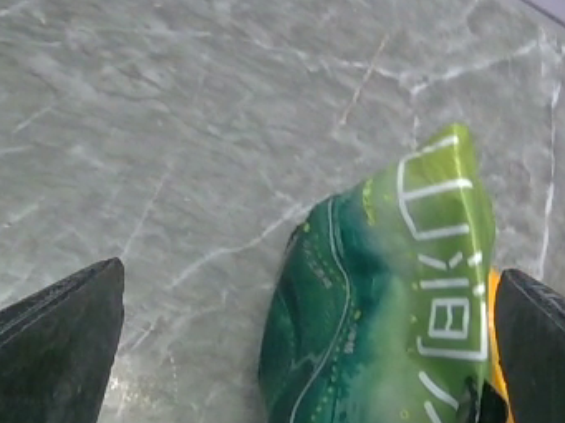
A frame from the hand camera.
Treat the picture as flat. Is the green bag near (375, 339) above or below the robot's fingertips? Below
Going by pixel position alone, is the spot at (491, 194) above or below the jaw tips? Above
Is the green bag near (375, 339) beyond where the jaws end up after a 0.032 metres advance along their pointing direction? Yes
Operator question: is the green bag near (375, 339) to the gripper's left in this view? No
